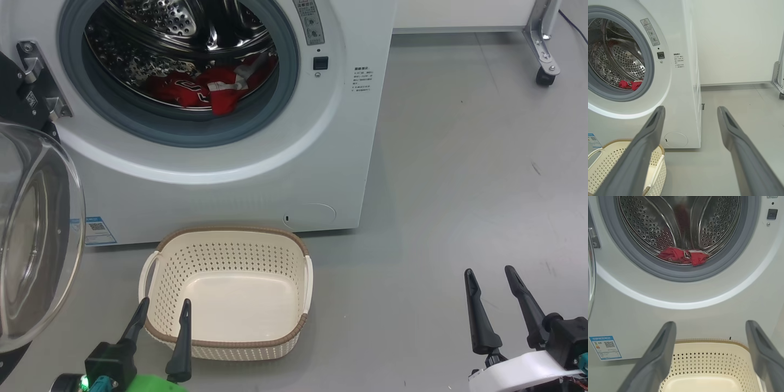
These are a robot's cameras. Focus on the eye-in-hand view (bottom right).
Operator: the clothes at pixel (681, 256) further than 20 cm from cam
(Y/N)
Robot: Y
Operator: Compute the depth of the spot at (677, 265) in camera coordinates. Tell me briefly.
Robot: Estimated at 47.7 cm.
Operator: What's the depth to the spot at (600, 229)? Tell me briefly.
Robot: Roughly 39.1 cm from the viewpoint.
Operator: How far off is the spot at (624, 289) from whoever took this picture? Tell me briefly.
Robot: Roughly 45.1 cm from the viewpoint.
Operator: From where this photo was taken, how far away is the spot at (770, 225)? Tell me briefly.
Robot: Maybe 38.8 cm.
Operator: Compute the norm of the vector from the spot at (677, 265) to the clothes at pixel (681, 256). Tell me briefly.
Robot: It comes to 3.4 cm.
